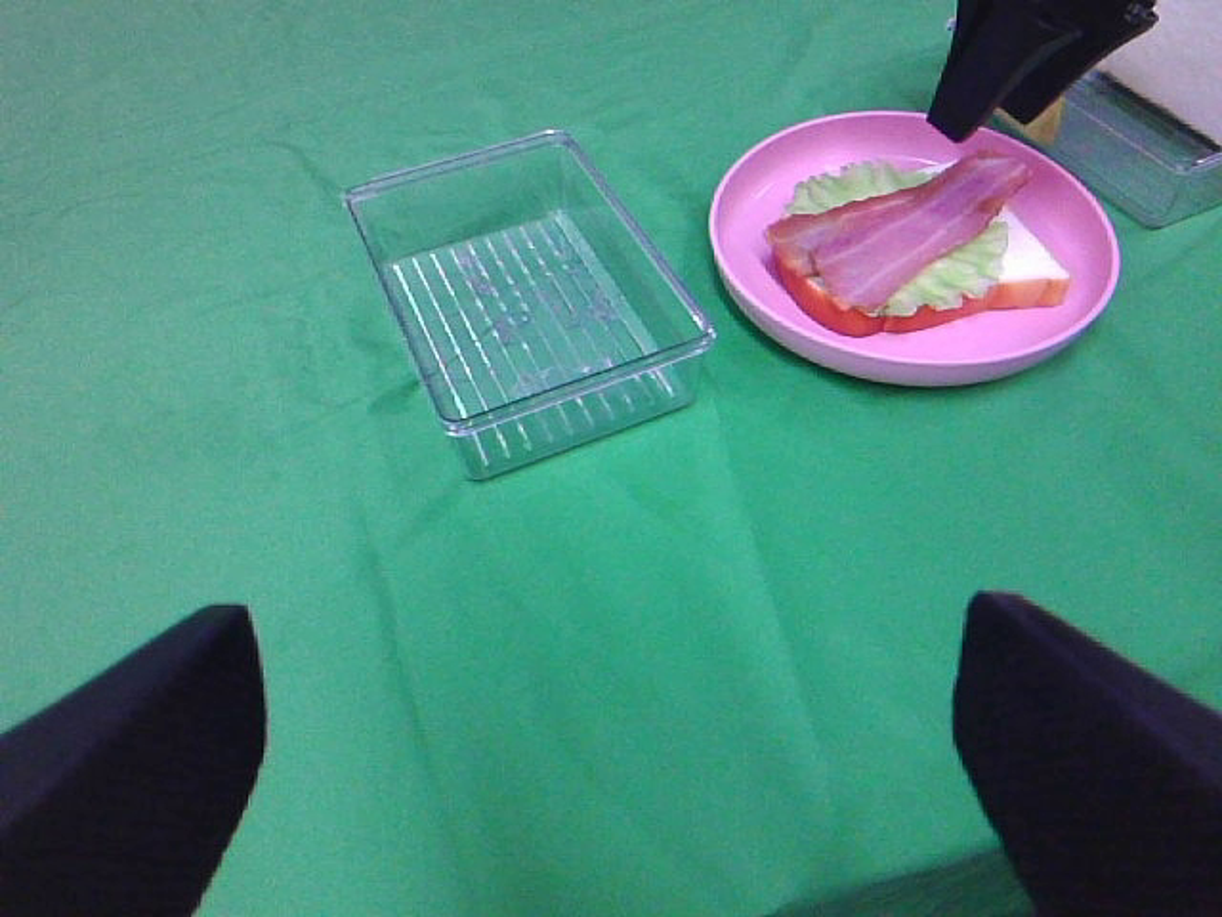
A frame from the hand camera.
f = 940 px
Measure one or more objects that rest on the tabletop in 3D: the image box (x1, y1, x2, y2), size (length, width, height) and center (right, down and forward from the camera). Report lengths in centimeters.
1. clear plastic container: [346, 130, 714, 480], [19.0, 13.0, 4.9], [-4.5, -8.6, 48.6] cm

